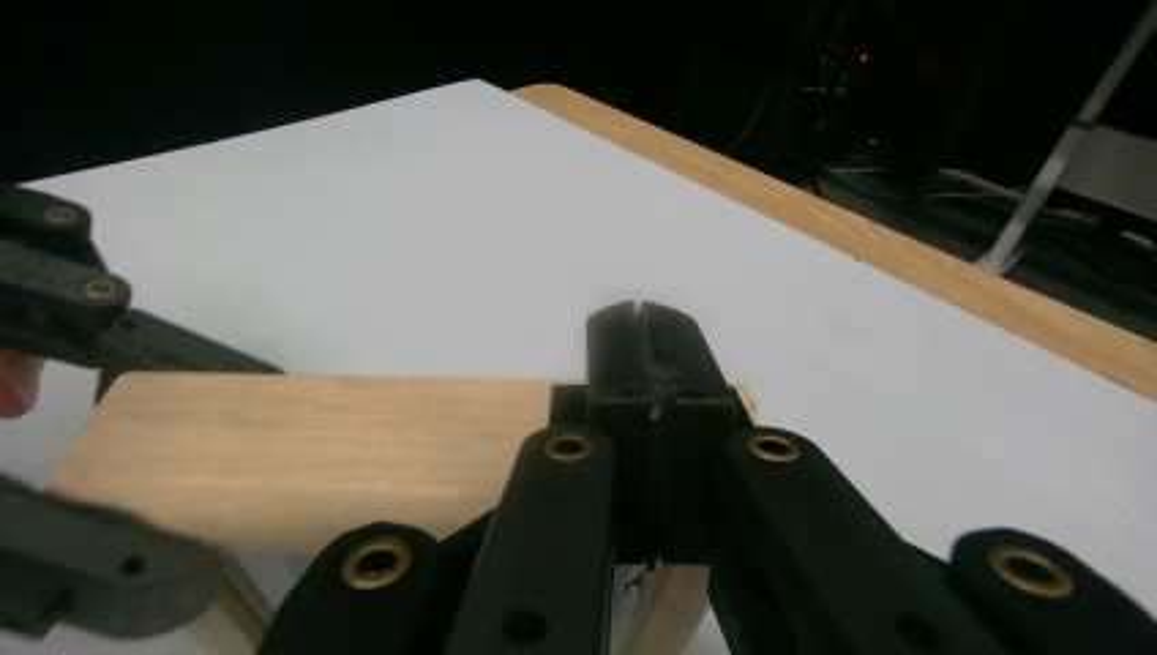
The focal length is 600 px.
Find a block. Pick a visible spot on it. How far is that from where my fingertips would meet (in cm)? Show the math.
Where the fingertips would meet: pixel (624, 361), depth ≈ 11.2 cm
Block: pixel (315, 438), depth ≈ 10.3 cm
Ahead = object depth - fingertip depth = 10.3 - 11.2 = -0.9 cm
Right of the fingertips ≈ -5.5 cm
Down from the fingertips ≈ 1.3 cm
Straight-line distance = sqrt(ahead^2 + right^2 + down^2) = sqrt((-0.9)^2 + (-5.5)^2 + 1.3^2) = 5.7 cm
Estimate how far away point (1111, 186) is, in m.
1.281
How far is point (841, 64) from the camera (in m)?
1.645
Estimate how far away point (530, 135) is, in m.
0.494
